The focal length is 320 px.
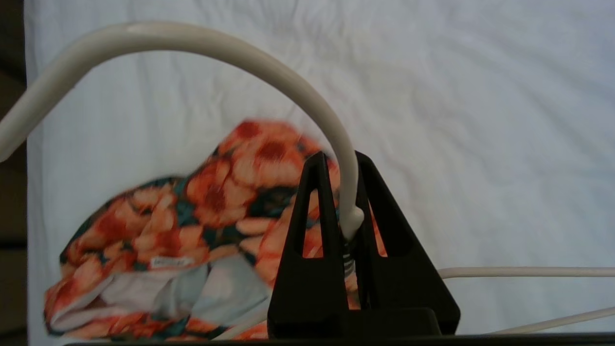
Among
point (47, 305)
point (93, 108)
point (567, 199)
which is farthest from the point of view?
point (93, 108)

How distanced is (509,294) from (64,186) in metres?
0.680

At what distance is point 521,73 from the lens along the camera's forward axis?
0.504 metres

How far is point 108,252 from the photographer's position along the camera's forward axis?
41.0 centimetres

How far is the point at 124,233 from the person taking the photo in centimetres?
41.7

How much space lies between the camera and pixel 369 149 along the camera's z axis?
0.490m

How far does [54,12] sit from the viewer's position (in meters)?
0.585

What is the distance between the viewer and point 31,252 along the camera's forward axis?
47.6 cm

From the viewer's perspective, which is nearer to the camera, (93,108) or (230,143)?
(230,143)

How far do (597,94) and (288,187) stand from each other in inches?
19.67

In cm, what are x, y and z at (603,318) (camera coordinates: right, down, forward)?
(39.6, 19.5, 41.5)

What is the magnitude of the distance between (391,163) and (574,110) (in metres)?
0.295

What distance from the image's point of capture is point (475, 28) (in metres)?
0.531

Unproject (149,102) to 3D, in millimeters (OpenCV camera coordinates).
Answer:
(-265, -117, 532)

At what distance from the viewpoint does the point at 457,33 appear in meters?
0.531

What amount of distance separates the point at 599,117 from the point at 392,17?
357mm

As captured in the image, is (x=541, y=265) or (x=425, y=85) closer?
(x=541, y=265)

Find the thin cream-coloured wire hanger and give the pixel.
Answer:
(231,55)
